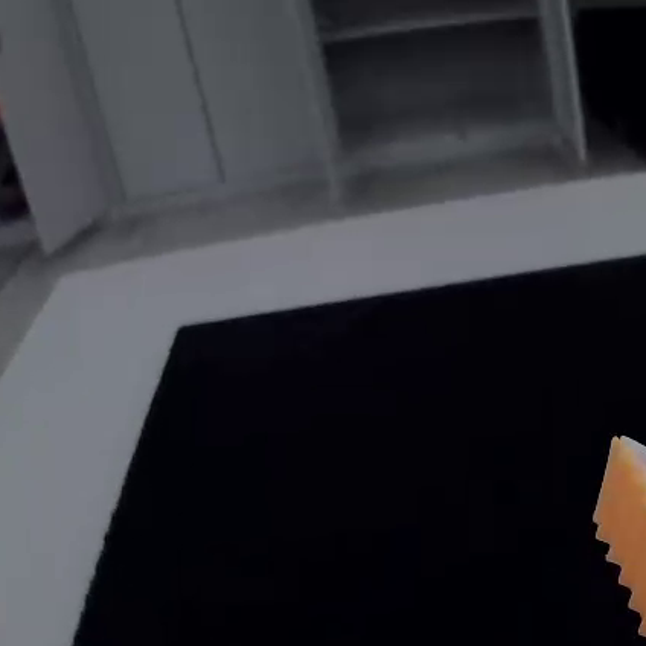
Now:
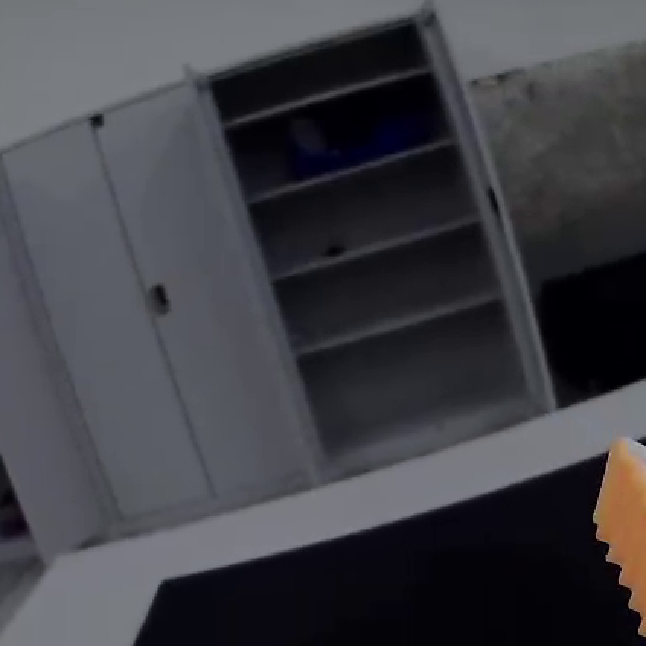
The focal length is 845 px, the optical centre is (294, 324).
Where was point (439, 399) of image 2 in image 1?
[463, 105]
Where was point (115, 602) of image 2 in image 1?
[120, 342]
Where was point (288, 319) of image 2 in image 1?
[317, 5]
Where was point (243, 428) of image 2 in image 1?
[259, 110]
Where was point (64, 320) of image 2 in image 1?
out of view
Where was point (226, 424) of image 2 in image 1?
[242, 104]
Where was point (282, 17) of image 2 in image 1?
out of view
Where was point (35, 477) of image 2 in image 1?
[40, 153]
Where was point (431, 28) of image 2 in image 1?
out of view
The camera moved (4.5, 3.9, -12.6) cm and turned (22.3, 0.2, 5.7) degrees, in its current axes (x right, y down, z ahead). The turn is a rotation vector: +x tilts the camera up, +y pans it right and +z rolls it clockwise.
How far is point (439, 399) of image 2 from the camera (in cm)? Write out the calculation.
In image 1: (463, 105)
Lens distortion: too large to triangulate
Depth ≈ 390.0 cm
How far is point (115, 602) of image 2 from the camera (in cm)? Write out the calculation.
In image 1: (120, 342)
Lens distortion: too large to triangulate
Depth ≈ 91.9 cm
